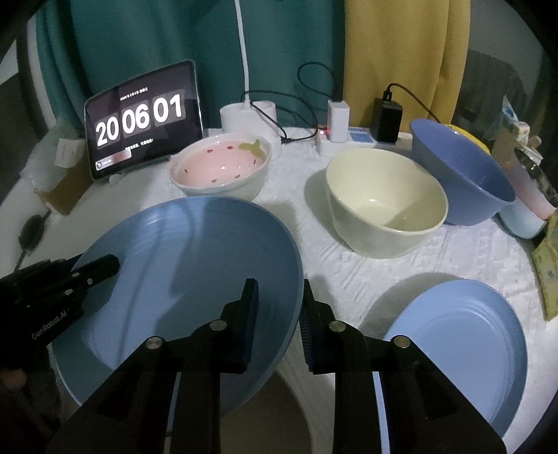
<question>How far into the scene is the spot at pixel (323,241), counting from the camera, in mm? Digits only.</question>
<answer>211</answer>
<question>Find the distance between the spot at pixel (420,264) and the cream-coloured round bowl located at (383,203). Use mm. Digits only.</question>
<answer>84</answer>
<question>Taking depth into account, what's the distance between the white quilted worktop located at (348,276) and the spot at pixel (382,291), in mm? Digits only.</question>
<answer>35</answer>
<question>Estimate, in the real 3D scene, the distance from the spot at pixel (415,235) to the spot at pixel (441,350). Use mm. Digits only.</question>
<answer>101</answer>
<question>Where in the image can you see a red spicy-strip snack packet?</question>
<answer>No red spicy-strip snack packet in view.</answer>
